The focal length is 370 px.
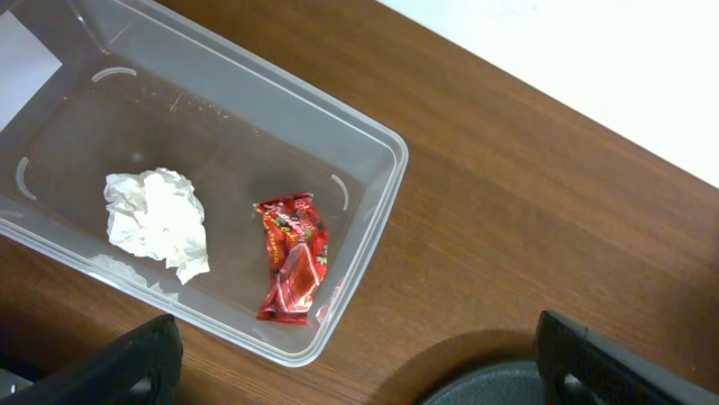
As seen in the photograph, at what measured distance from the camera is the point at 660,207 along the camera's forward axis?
45.2cm

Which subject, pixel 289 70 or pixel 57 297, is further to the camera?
pixel 289 70

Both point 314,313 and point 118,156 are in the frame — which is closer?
point 314,313

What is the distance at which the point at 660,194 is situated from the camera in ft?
1.50

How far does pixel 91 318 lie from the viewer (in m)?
0.30

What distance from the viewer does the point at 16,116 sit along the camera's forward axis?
309 mm

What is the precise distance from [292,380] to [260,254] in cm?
11.5

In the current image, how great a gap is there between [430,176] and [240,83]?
0.21m

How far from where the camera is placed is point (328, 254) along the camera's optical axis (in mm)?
352

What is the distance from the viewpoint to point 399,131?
404mm

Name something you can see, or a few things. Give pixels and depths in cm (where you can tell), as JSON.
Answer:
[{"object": "clear tub", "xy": [371, 214]}, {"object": "tissue wad", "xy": [157, 219], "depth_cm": 28.7}, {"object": "red wrapper", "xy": [292, 270], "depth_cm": 31.0}]

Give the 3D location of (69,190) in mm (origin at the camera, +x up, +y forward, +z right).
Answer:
(11, 318, -258)

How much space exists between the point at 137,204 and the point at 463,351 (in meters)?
0.32

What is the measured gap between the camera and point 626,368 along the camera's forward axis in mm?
66

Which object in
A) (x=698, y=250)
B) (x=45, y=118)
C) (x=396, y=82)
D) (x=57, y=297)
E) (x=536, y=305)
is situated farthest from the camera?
(x=698, y=250)

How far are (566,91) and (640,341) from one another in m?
0.30

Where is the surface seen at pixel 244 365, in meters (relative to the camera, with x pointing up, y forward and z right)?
(-0.139, 0.313, -0.101)

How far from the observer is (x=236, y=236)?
0.34 meters
